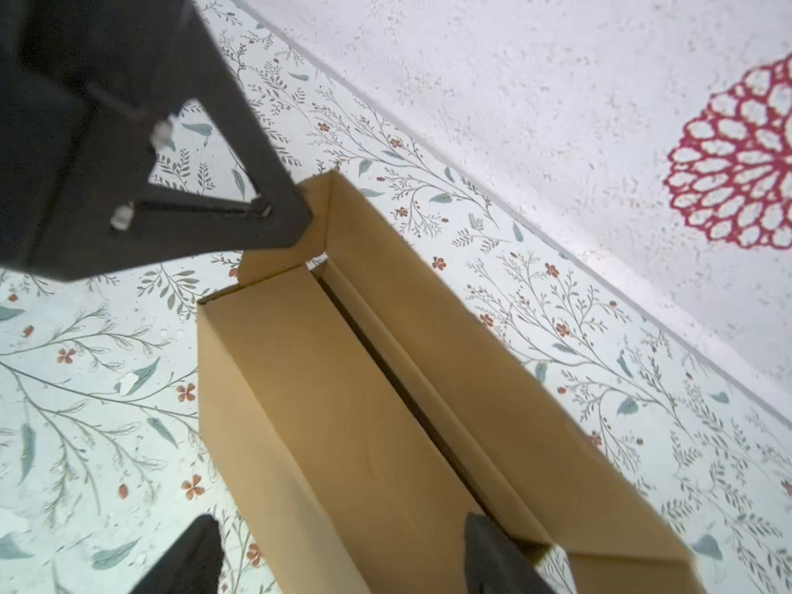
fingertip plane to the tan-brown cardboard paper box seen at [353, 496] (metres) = 0.025
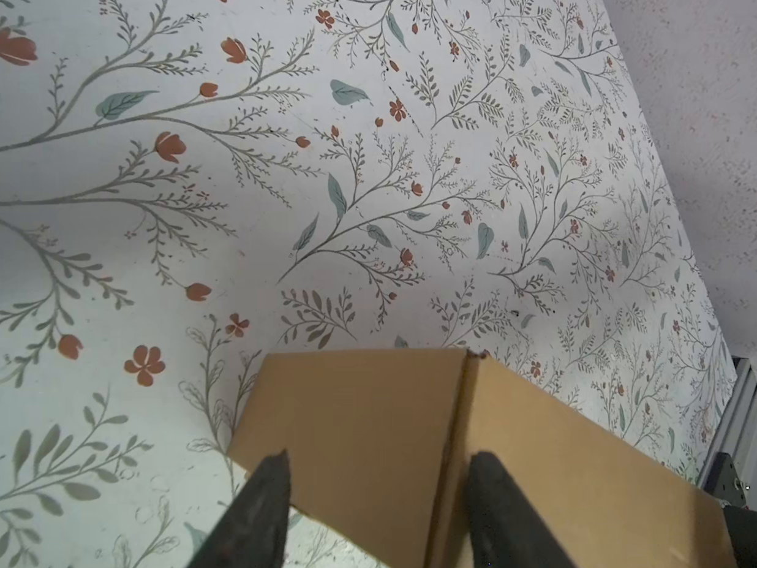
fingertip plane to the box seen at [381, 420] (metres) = 0.018
